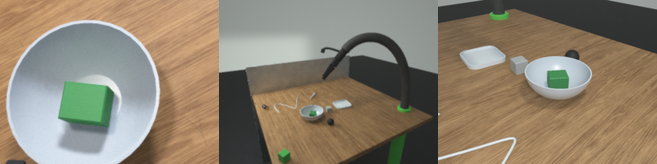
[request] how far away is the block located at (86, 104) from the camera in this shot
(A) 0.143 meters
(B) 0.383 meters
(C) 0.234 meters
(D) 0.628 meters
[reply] B
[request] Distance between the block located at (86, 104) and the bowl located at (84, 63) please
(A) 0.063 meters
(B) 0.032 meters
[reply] A
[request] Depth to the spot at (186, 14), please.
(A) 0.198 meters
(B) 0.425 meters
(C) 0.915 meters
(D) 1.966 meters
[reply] B
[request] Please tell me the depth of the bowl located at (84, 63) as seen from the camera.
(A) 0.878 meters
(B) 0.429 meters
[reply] B
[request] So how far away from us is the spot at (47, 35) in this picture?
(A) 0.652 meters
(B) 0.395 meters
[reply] B
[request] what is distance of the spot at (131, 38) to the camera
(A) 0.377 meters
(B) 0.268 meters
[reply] A
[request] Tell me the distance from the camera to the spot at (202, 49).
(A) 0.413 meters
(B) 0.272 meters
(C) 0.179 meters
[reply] A
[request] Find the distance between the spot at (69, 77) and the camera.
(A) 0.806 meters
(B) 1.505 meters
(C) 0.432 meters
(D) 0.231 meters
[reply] C
